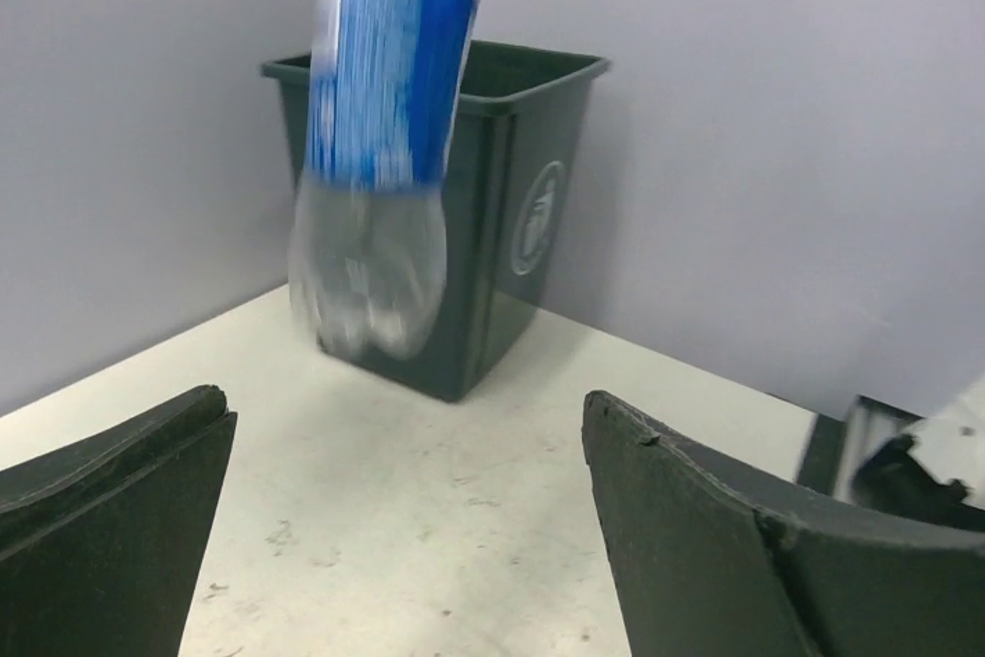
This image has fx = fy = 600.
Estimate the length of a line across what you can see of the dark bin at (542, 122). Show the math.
Physical size ≈ 43.2 cm
Edges: (424, 391), (550, 52)
Apparent size = √((550 - 424)² + (391 - 52)²) = 362 px
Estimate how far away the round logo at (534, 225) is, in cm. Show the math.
Physical size ≈ 12.8 cm
Edges: (522, 274), (550, 163)
Apparent size = √((550 - 522)² + (274 - 163)²) = 114 px
Distance = focal length × physical size / apparent size = 600 × 12.8 / 114 = 67.4 cm
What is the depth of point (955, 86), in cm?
56.1
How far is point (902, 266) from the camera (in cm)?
64.5
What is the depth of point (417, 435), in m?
0.647
